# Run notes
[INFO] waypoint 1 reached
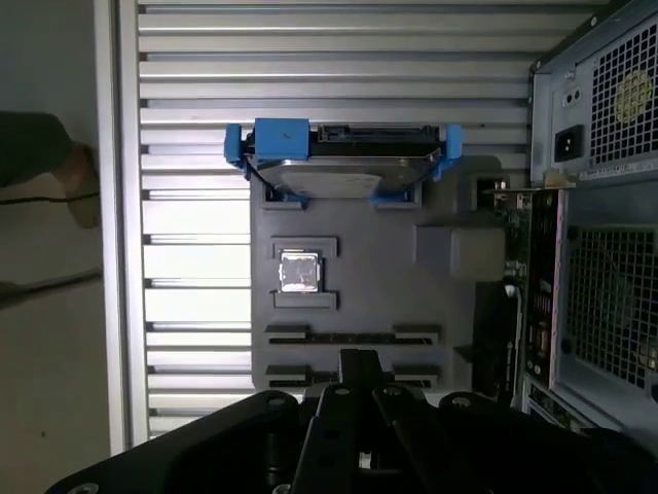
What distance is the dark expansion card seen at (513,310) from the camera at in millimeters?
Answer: 283 mm.
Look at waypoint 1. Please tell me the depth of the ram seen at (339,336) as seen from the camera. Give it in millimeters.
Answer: 354 mm.
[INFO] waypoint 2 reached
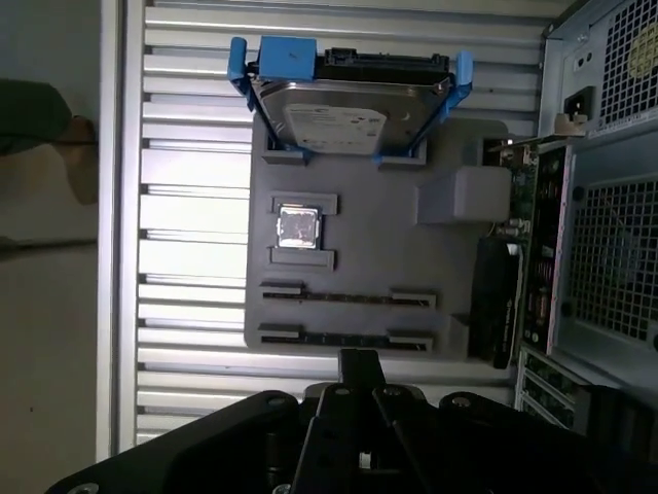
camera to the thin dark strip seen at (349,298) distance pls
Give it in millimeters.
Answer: 347 mm.
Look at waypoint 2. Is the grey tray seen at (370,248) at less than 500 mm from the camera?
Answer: Yes.
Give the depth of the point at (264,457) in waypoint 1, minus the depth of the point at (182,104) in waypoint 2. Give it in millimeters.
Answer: -245 mm.
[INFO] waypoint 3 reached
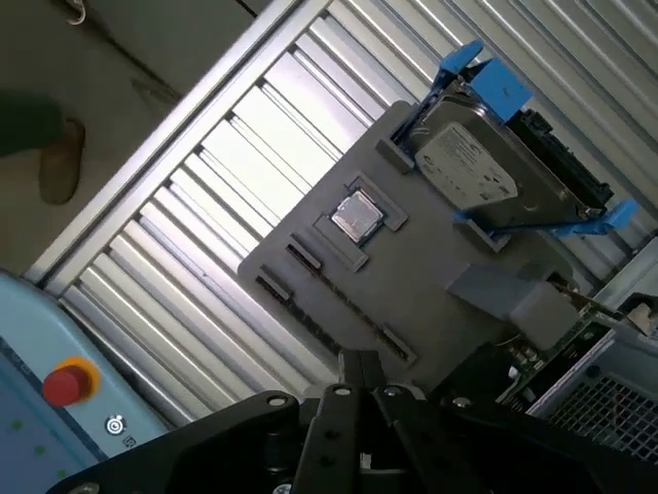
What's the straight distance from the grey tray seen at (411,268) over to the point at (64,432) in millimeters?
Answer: 320 mm.
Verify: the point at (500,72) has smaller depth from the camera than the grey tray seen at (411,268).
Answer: Yes.
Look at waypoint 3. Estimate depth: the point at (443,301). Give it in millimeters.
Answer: 350 mm.
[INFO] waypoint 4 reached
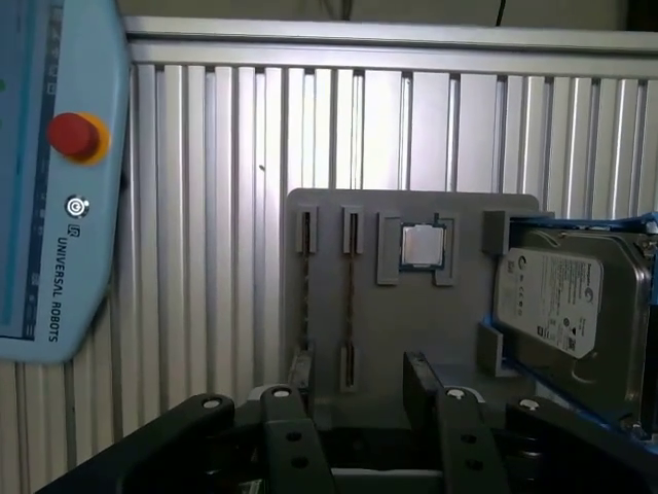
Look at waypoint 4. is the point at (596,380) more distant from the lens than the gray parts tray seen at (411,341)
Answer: No.
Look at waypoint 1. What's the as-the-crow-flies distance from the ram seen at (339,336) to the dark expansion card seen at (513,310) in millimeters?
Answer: 143 mm.
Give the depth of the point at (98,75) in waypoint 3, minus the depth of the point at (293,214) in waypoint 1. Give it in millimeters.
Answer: 693 mm.
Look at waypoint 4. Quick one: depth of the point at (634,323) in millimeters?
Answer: 194 mm.
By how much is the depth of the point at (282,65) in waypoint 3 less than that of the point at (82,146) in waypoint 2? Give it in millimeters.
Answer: 777 mm.
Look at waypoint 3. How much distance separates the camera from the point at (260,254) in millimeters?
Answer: 346 mm.
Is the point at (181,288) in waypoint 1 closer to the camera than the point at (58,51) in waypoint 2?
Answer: Yes.
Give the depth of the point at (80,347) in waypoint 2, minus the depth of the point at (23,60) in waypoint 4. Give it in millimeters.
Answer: 874 mm.
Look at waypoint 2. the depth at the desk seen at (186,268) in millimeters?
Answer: 357 mm.
